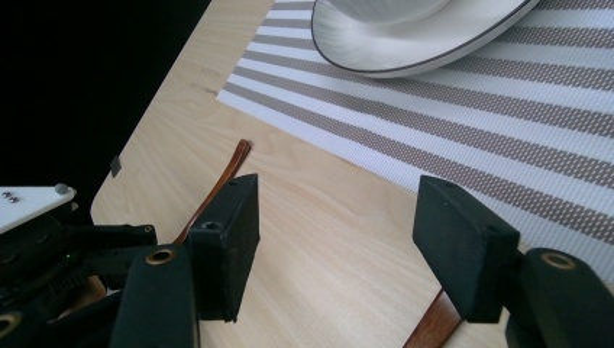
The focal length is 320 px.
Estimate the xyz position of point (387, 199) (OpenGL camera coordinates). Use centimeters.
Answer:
(5.1, -1.6, -19.8)

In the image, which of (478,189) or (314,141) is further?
(314,141)

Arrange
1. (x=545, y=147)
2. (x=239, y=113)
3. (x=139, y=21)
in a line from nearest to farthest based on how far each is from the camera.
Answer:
1. (x=545, y=147)
2. (x=239, y=113)
3. (x=139, y=21)

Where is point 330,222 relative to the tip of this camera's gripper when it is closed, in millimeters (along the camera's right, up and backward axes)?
(8, -27, -105)

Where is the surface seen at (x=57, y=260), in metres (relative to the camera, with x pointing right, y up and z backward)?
(-0.173, -0.060, -0.217)

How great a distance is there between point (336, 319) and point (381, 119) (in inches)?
5.32

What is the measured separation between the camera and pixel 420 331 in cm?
15.4

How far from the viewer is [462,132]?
0.184 m

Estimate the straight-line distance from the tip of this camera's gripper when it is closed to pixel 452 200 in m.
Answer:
0.042

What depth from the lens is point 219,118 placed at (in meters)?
0.366

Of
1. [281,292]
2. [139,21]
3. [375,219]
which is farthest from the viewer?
[139,21]

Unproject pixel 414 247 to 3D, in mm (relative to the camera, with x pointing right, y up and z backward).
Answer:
(61, -41, -177)

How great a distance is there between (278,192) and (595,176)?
195 mm

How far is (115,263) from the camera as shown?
23.1cm

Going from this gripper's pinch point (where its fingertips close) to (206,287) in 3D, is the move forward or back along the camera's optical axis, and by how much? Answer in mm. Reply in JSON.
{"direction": "back", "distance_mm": 40}

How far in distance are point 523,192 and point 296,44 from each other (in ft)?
0.820

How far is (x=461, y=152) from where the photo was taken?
18.0 cm

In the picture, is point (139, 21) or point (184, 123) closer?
point (184, 123)

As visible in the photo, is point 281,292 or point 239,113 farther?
point 239,113

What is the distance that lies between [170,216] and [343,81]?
240mm

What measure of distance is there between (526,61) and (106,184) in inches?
22.36

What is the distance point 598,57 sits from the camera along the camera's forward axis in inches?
6.14

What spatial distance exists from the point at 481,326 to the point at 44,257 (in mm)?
267

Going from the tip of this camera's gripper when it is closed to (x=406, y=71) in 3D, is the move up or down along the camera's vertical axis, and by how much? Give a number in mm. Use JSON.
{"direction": "up", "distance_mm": 68}

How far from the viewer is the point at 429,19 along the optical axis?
0.218 metres

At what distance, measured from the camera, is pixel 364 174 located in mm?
216

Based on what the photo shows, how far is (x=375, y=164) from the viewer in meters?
0.213
